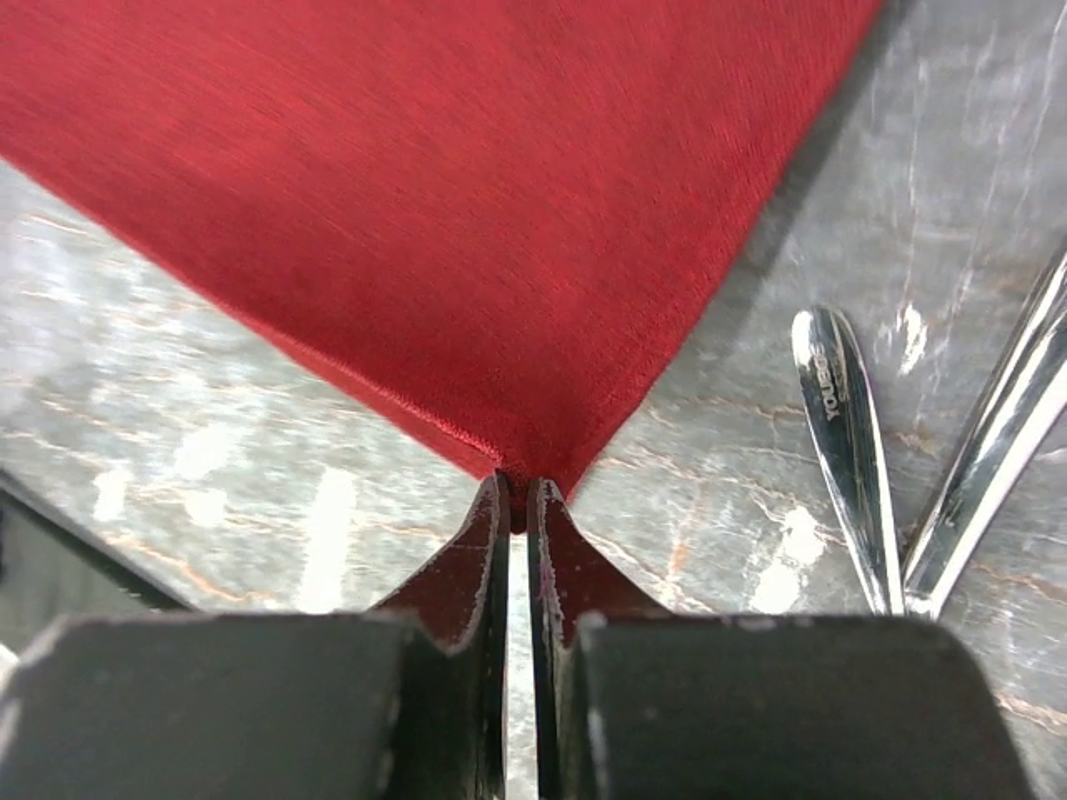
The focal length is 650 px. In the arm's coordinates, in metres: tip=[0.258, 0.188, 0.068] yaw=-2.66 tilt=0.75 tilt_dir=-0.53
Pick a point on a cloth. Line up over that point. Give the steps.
Cloth: pixel (479, 207)
Where the gripper would land: (595, 435)
Offset right in the picture ≈ -0.037 m
Offset up in the picture ≈ 0.065 m
Picture right, in the arm's axes = (cos(yaw), sin(yaw)) = (cos(-2.66), sin(-2.66)) = (-0.886, -0.463)
Picture up, in the arm's axes = (-sin(yaw), cos(yaw)) = (0.463, -0.886)
Move = offset right × picture right + offset up × picture up = -0.037 × (-0.886, -0.463) + 0.065 × (0.463, -0.886) = (0.063, -0.040) m
New position = tip + move = (0.258, 0.188) + (0.063, -0.040) = (0.321, 0.148) m
Length of the move = √(0.063² + (-0.040)²) = 0.075 m
Lined up before the move (within 0.02 m)? 0.075 ≥ 0.02, so no
